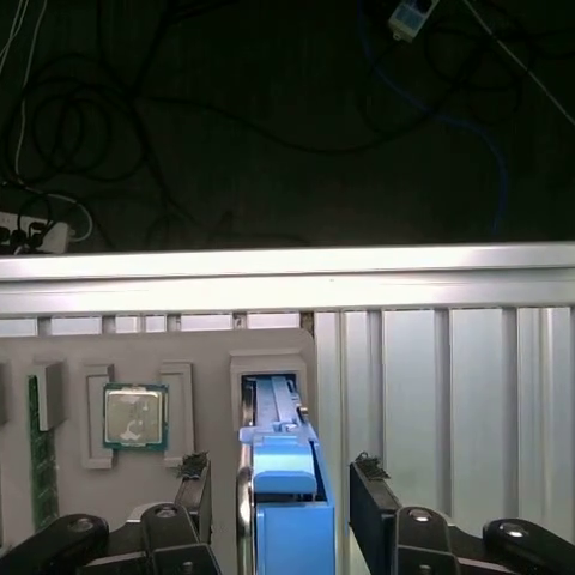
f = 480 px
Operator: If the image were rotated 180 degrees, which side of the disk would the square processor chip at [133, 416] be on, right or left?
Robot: right
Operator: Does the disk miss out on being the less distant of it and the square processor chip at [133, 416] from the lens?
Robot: no
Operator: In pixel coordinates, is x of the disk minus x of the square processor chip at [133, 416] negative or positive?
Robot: positive
